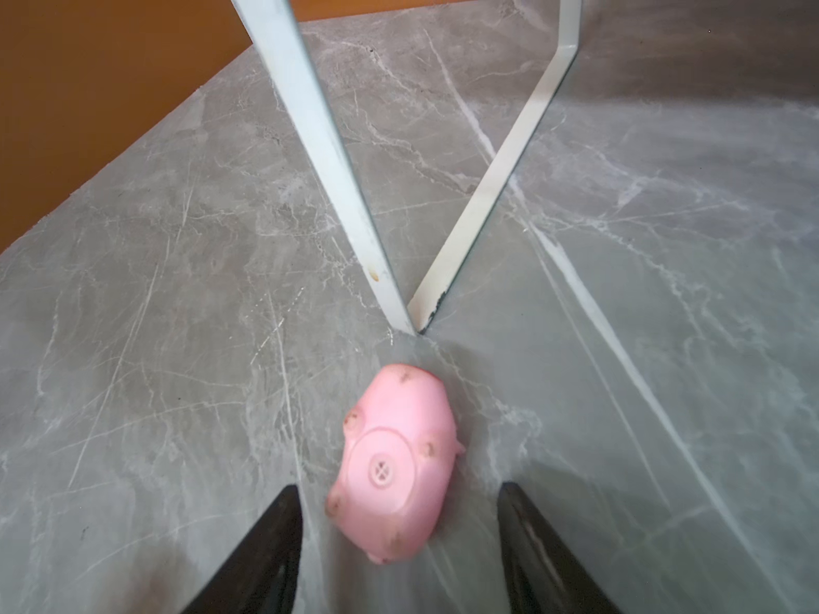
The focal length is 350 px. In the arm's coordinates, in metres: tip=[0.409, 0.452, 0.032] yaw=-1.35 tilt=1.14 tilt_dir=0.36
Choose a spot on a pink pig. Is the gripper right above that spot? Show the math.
Pink pig: pixel (403, 446)
Spot straight below the gripper: (395, 500)
Offset right in the image ≈ 0.006 m
Offset up in the image ≈ 0.010 m
Image right, in the arm's axes = (cos(yaw), sin(yaw)) = (cos(-1.35), sin(-1.35)) = (0.219, -0.976)
Image up, in the arm's axes = (-sin(yaw), cos(yaw)) = (0.976, 0.219)
Move = offset right * image right + offset up * image up = 0.006 * (0.219, -0.976) + 0.010 * (0.976, 0.219) = (0.011, -0.004) m
Goal = tip + move = (0.409, 0.452) + (0.011, -0.004) = (0.420, 0.448) m
Distance to move = sqrt(0.011^2 + (-0.004)^2) = 0.012 m
Lined up (within 0.02 m)? 0.012 < 0.02, so yes
